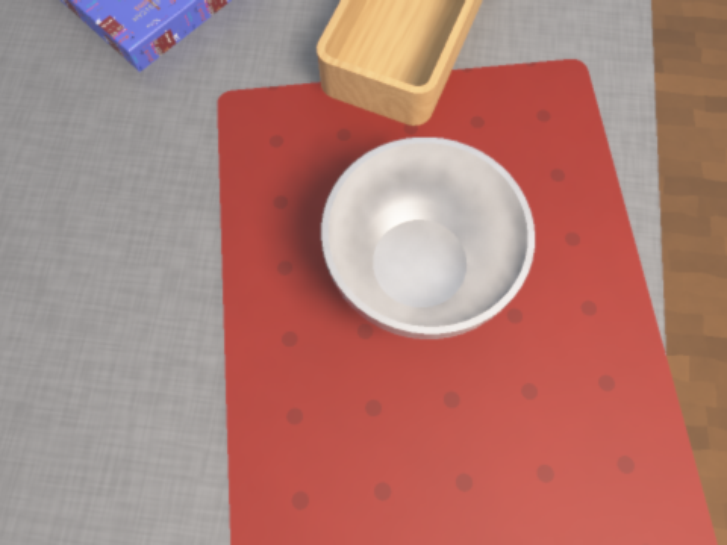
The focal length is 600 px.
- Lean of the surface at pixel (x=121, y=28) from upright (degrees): 90°
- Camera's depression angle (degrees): 71°
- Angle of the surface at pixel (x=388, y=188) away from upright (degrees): 32°
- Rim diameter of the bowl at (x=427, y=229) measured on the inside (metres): 0.11 metres
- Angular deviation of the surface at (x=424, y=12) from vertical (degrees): 90°
